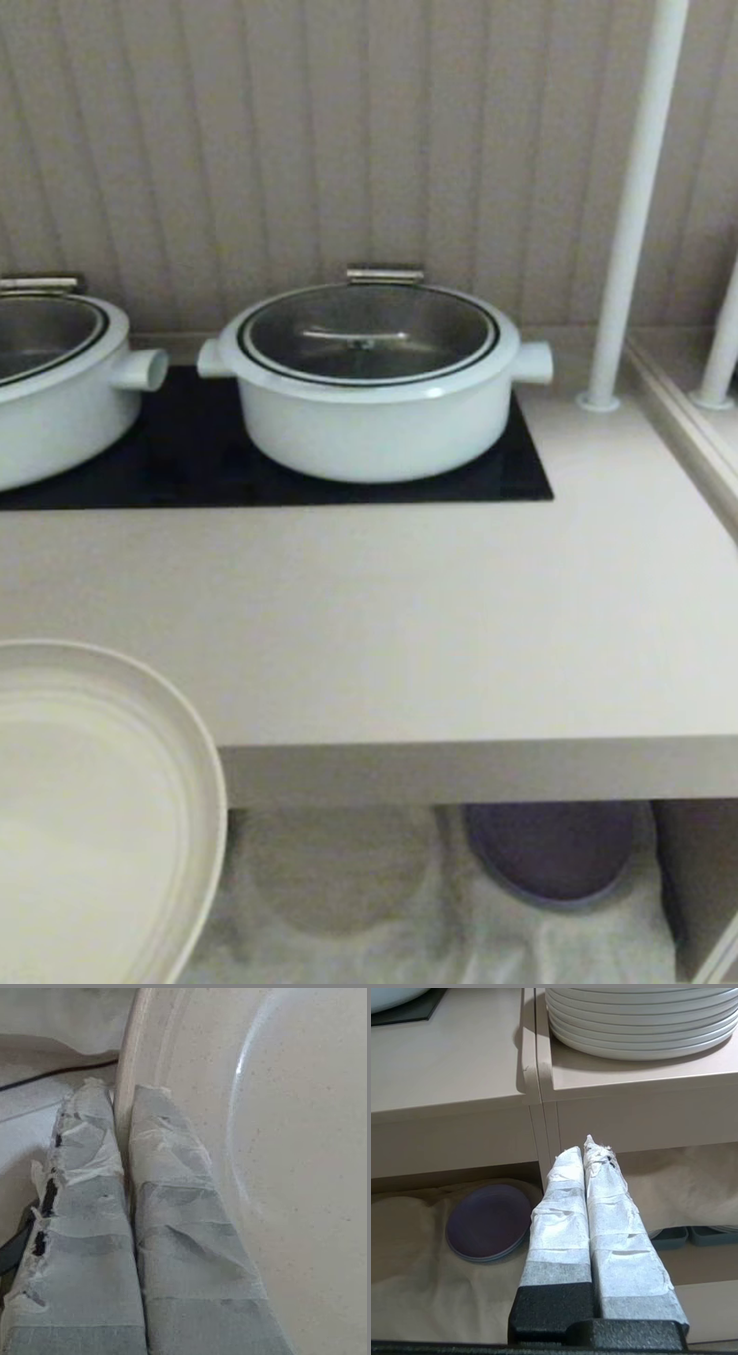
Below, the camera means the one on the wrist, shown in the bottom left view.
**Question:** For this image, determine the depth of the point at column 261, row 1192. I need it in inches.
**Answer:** roughly 7.3 inches

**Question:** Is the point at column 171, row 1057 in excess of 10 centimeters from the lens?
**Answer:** yes

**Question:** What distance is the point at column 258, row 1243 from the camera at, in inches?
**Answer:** roughly 7.3 inches

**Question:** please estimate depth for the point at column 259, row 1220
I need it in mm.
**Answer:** roughly 186 millimeters

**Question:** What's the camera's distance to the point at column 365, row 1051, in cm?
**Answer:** roughly 19.0 centimeters

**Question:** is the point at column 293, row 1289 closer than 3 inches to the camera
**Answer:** no

